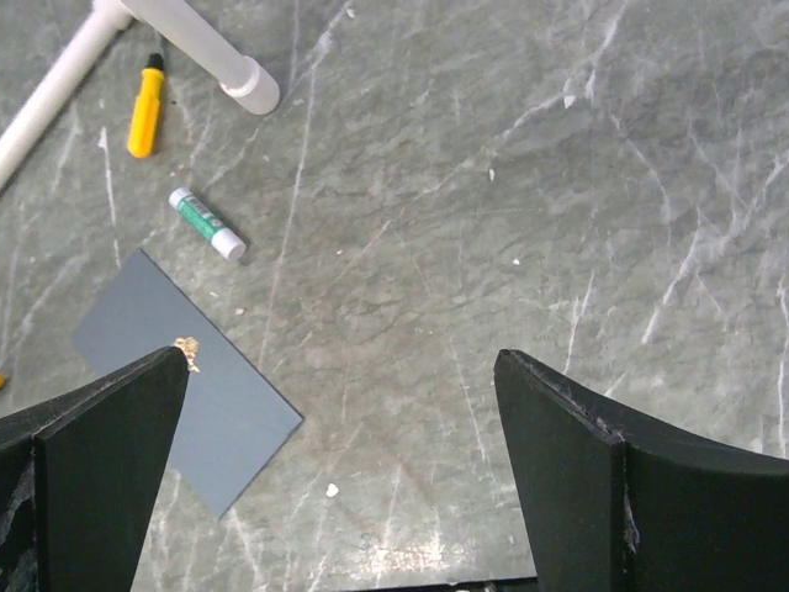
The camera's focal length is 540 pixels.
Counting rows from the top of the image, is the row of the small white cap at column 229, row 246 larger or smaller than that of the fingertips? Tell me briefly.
The row number is smaller for the small white cap at column 229, row 246.
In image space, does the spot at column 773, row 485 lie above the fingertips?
No.
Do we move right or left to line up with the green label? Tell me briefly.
Hmm, left.
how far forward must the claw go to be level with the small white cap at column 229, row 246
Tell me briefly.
Around 227 millimetres to go.
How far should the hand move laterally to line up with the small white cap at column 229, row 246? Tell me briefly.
That's 101 millimetres left.
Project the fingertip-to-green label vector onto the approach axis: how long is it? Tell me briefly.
It's 261 millimetres.
